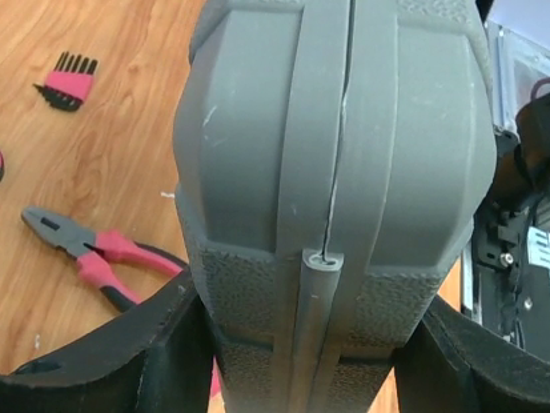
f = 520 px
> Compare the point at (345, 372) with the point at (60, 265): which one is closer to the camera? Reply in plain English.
The point at (345, 372) is the nearer one.
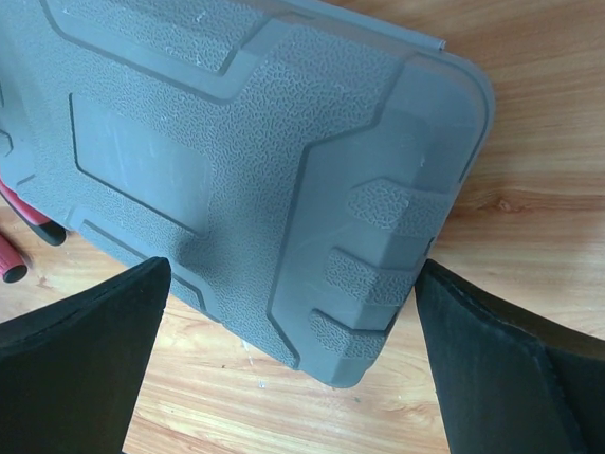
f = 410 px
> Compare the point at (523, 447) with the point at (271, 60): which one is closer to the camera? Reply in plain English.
The point at (523, 447) is the nearer one.
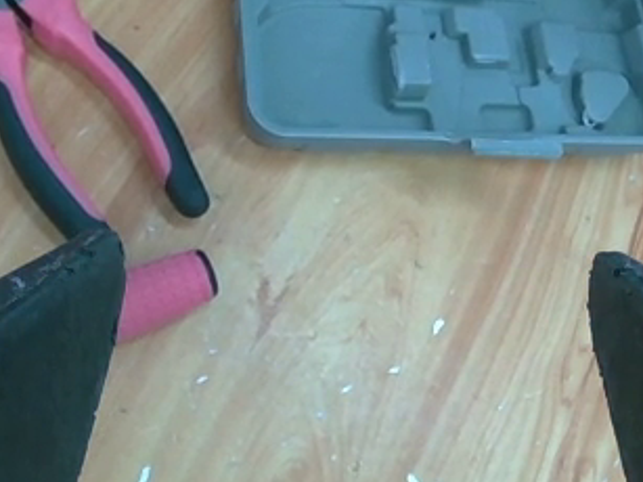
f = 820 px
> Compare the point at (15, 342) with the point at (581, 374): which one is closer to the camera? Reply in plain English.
The point at (15, 342) is the nearer one.
